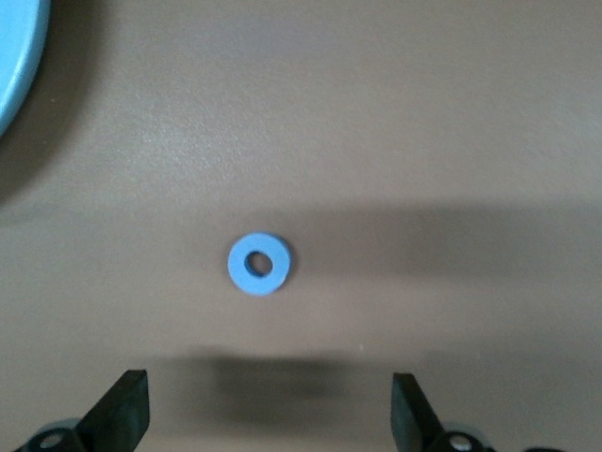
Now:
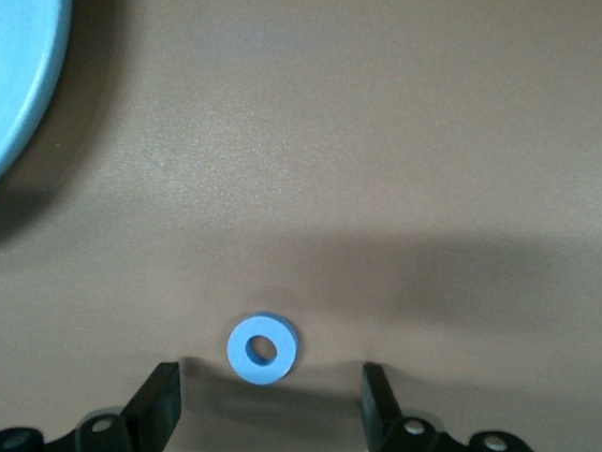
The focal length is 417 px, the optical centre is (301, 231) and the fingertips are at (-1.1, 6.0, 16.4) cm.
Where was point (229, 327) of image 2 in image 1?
[228, 249]
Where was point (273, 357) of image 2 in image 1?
[269, 269]
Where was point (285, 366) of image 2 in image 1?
[281, 276]
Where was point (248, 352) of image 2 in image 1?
[247, 267]
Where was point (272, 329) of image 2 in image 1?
[266, 244]
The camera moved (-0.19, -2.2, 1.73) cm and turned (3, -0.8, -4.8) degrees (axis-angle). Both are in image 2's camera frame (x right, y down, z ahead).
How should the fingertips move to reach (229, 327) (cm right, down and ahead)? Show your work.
In image 1: (228, 249)
Lens distortion: small
Without the rotation = (228, 249) rotated by (-3, 0.8, 4.8) degrees = (232, 265)
Parallax in y = 265 − 327 = -62 px
Pixels from centre = 265 − 231 = 34 px
Depth = (focal length × move down − pixels from centre × move ahead) / parallax = (417 × (-2.2) − 34 × 1.73) / (-62) = (-917.4 − 58.82) / (-62) = -976.22 / (-62) = 15.7 cm
Right of the camera = (x − centre x) × depth / focal length = (229 − 301) × 15.7 / 417 = -2.7 cm
Down from the camera = (y − centre y) × depth / focal length = (327 − 231) × 15.7 / 417 = 3.6 cm
From the fingertips = (right, down, depth) − fingertips = (-2.7, 3.6, 15.7) − (-1.1, 6.0, 16.4) = (-1.6, -2.4, -0.7) cm
Between the fingers? no
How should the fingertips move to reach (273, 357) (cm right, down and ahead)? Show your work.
In image 1: (269, 269)
Lens distortion: small
Without the rotation = (269, 269) rotated by (-3, 0.8, 4.8) degrees = (271, 288)
Parallax in y = 288 − 357 = -69 px
Pixels from centre = 288 − 231 = 57 px
Depth = (focal length × move down − pixels from centre × move ahead) / parallax = (417 × (-2.2) − 57 × 1.73) / (-69) = (-917.4 − 98.61) / (-69) = -1016.01 / (-69) = 14.7 cm
Right of the camera = (x − centre x) × depth / focal length = (273 − 301) × 14.7 / 417 = -1.0 cm
Down from the camera = (y − centre y) × depth / focal length = (357 − 231) × 14.7 / 417 = 4.4 cm
From the fingertips = (right, down, depth) − fingertips = (-1.0, 4.4, 14.7) − (-1.1, 6.0, 16.4) = (0.1, -1.6, -1.7) cm
Between the fingers? maybe
